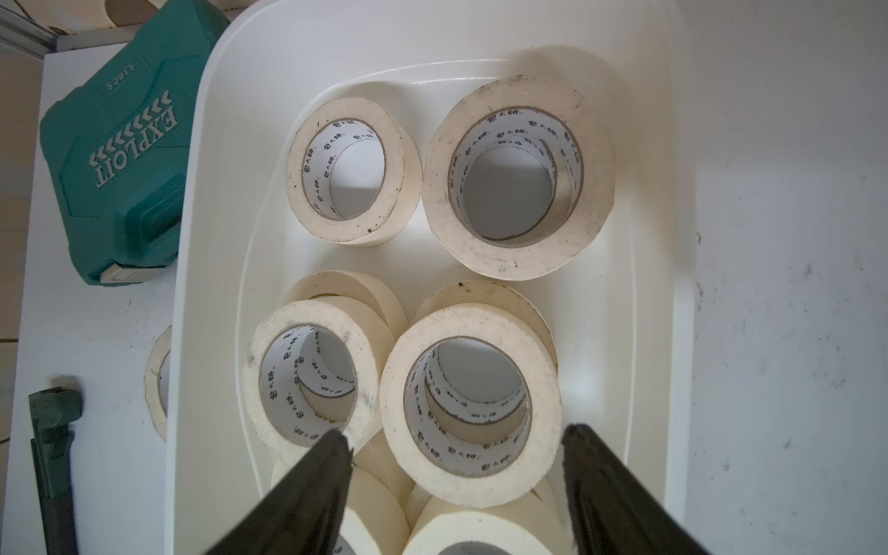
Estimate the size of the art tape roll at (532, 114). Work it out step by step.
Physical size ≈ 11.6 cm
Edges: (460, 101), (577, 254)
Size in pixels = sqrt((577 - 460)^2 + (254 - 101)^2) = 193 px
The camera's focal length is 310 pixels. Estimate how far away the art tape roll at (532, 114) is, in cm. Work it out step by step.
Distance from the camera = focal length * physical size / size in pixels = 310 * 11.6 / 193 = 18.6 cm
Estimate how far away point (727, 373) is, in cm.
22.2
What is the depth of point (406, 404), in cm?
20.2
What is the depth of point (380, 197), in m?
0.247
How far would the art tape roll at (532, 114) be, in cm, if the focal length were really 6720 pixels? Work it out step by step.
Distance from the camera = focal length * physical size / size in pixels = 6720 * 11.6 / 193 = 403.9 cm
